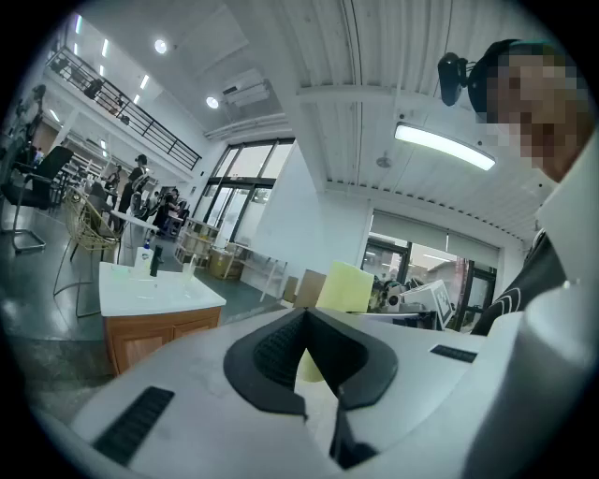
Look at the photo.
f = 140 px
pixel (343, 228) observed depth: 2.6 m
lens-to-pixel (263, 153) distance: 4.1 m
pixel (266, 111) depth value: 3.6 m
farther target (pixel (415, 206), pixel (226, 196)): pixel (226, 196)
pixel (327, 313)/pixel (385, 263) farther from lens: pixel (385, 263)
distance from pixel (263, 153) to pixel (343, 228): 3.6 m
dist pixel (415, 206) to pixel (266, 111): 4.9 m
